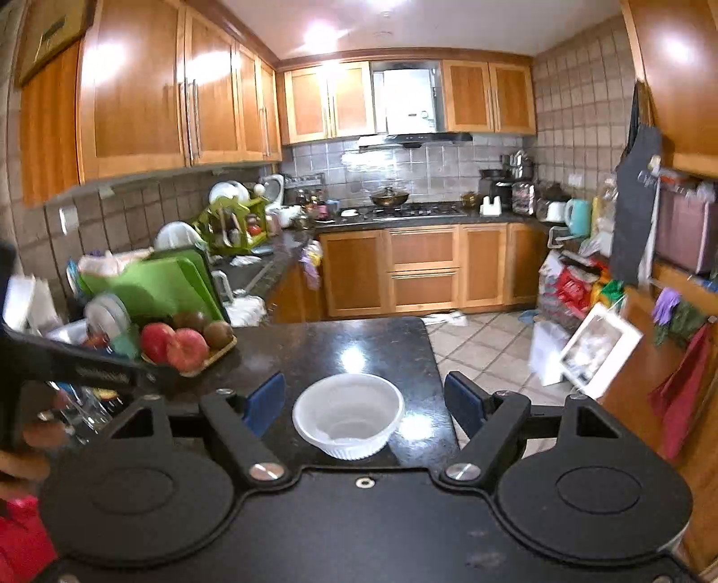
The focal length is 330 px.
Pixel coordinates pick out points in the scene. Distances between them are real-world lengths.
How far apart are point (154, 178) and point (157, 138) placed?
0.450 m

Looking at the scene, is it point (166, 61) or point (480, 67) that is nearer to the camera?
point (166, 61)

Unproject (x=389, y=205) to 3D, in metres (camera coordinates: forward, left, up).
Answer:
(2.560, -0.165, 0.704)

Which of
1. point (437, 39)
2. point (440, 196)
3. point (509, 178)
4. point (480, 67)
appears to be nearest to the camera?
point (437, 39)

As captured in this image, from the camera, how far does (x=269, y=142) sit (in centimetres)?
205.3

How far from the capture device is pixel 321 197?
2.712 meters

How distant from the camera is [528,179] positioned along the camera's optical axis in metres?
2.484

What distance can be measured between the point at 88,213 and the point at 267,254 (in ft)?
3.312

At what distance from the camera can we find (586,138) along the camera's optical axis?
5.416ft

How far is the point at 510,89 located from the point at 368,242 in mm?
1741

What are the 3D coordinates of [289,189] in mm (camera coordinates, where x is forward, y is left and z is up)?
(2687, 668, 897)

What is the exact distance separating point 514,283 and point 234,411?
274.3cm

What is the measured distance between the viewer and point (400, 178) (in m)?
2.794

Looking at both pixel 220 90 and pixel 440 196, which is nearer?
pixel 220 90

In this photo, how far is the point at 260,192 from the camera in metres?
2.040

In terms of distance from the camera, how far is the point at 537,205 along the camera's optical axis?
207.5 centimetres

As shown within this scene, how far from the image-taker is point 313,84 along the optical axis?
87.07 inches

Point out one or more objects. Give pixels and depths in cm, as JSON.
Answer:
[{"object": "dark worktop", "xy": [373, 345], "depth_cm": 57.0}, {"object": "white bowl", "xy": [349, 415], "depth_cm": 39.7}]
